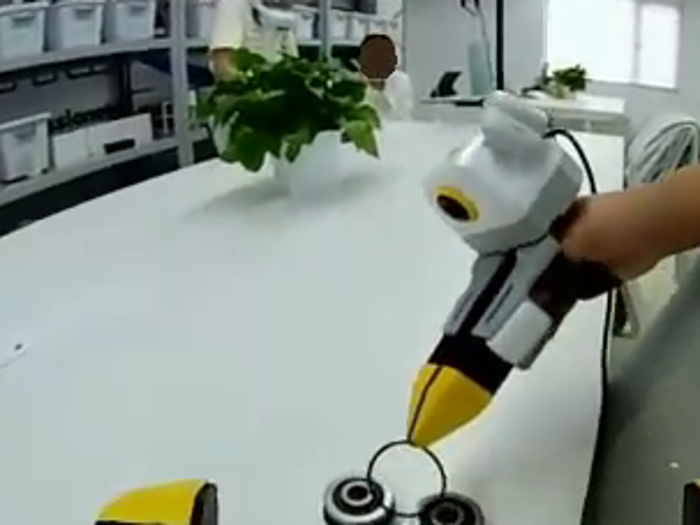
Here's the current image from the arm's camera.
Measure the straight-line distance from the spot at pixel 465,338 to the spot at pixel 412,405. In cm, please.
5.1 centimetres.
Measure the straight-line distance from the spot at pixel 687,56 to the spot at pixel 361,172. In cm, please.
540.3 centimetres.
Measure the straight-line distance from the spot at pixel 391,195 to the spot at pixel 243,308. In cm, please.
47.5 centimetres.
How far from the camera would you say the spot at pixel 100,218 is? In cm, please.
96.4 centimetres.
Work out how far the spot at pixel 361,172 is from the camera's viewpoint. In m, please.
1.143 metres.
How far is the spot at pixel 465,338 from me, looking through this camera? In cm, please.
28.1 centimetres.
